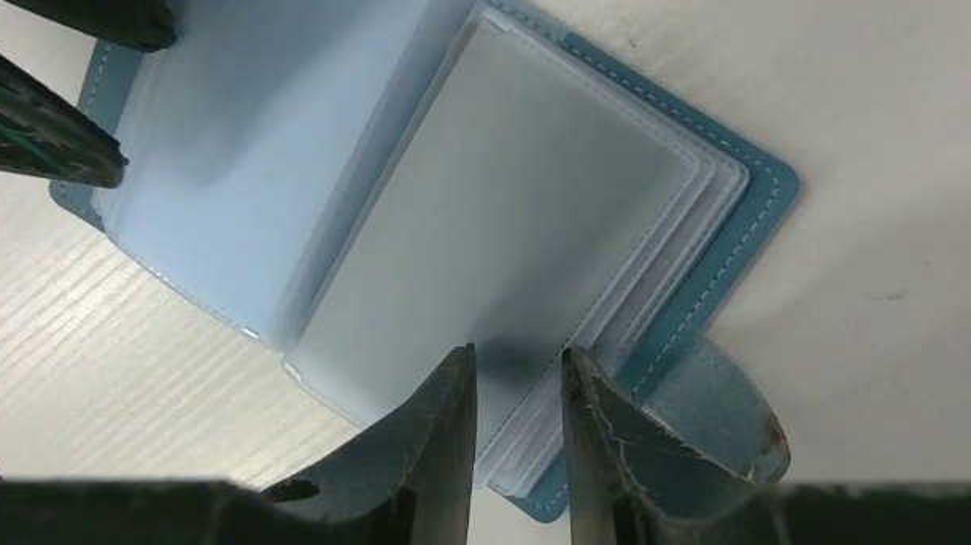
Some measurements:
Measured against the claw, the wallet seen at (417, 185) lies left.
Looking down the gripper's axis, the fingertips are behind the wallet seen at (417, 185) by 1.4 inches.
